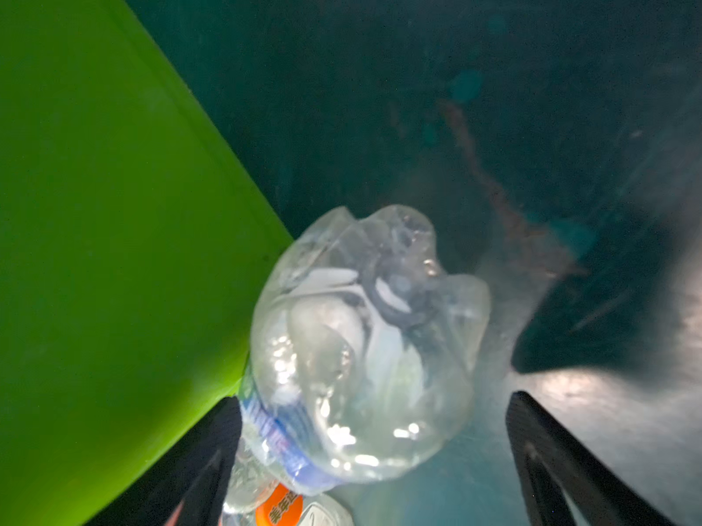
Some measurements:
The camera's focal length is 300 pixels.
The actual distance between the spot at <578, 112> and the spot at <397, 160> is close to 47 mm.
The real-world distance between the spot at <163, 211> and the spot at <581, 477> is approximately 138 mm.
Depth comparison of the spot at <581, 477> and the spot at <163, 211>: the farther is the spot at <163, 211>.
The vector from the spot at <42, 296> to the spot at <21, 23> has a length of 97 mm.
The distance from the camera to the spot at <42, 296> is 84 mm.
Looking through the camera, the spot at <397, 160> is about 93 mm away.
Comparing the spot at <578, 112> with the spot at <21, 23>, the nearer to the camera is the spot at <578, 112>.
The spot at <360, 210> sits 110 mm from the camera.
